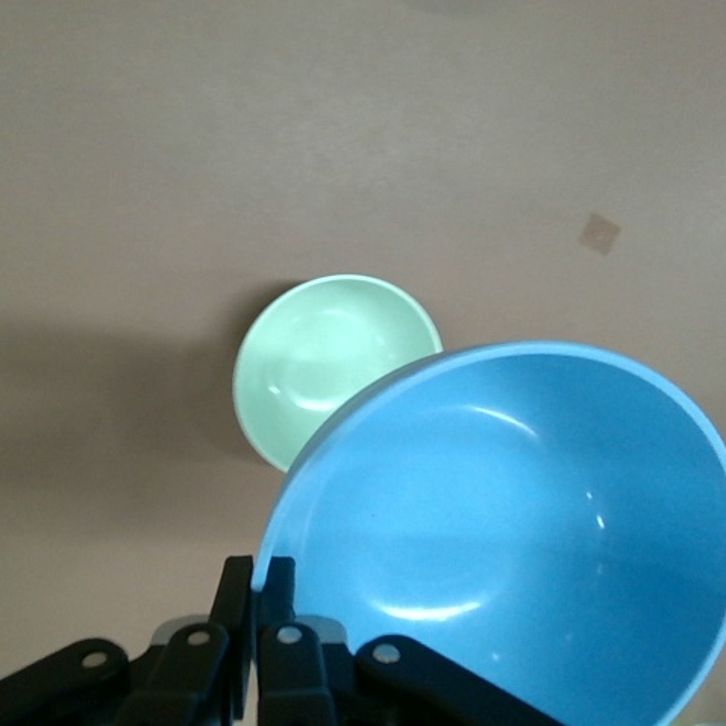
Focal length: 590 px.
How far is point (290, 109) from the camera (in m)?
0.37
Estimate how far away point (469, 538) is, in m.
0.18
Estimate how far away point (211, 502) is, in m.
0.43
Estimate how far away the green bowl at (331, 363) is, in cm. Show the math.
True span: about 13.0 cm
Opposite edges: (236, 419), (402, 291)
Span in pixels = sqrt((402 - 236)^2 + (419 - 291)^2) = 210 px
Depth = focal length * true span / span in pixels = 590 * 13.0 / 210 = 36.5 cm
